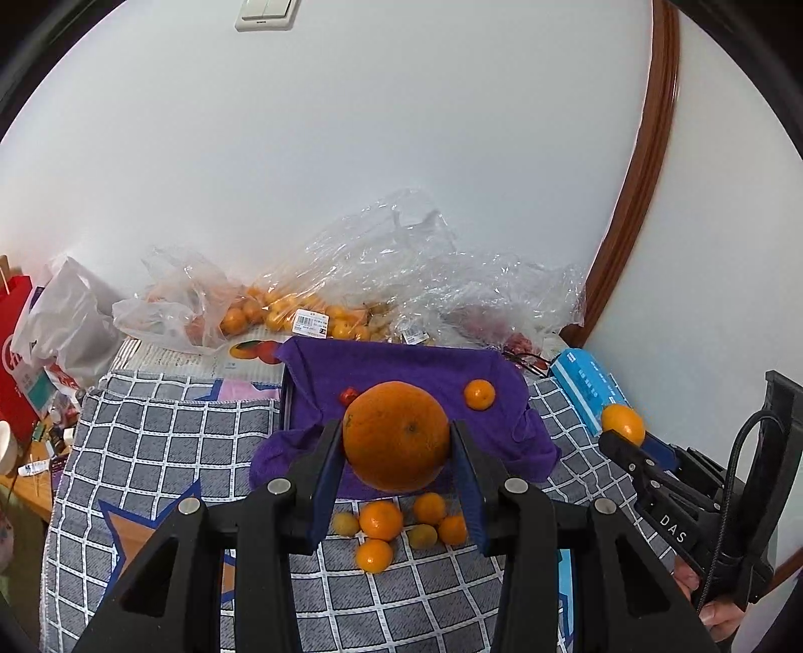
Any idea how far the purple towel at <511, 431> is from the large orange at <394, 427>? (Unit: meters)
About 0.343 meters.
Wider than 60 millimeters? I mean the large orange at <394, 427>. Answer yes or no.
No.
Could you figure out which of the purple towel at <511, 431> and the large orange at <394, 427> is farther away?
The purple towel.
